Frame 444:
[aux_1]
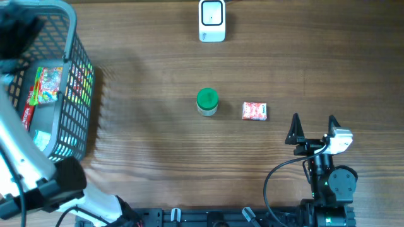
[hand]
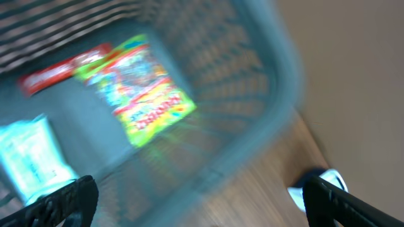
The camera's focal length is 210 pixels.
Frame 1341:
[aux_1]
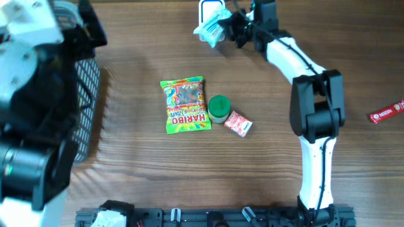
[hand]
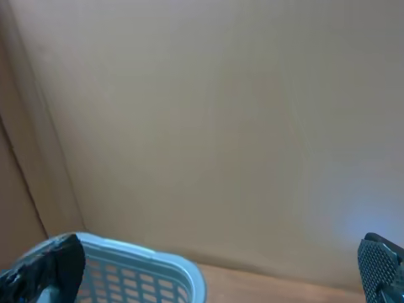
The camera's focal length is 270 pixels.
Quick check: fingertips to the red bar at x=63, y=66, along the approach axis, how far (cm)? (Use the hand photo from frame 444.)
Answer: 28.3 cm
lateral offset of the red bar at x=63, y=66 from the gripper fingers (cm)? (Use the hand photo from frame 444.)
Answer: left: 24.3 cm
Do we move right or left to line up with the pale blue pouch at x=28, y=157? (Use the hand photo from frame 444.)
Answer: left
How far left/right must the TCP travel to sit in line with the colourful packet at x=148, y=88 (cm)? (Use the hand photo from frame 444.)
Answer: left: 10.2 cm
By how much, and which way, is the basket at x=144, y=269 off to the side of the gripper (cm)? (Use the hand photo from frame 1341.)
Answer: left: 13.2 cm
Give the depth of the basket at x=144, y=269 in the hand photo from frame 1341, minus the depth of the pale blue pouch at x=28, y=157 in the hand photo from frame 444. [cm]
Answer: 12.5 cm
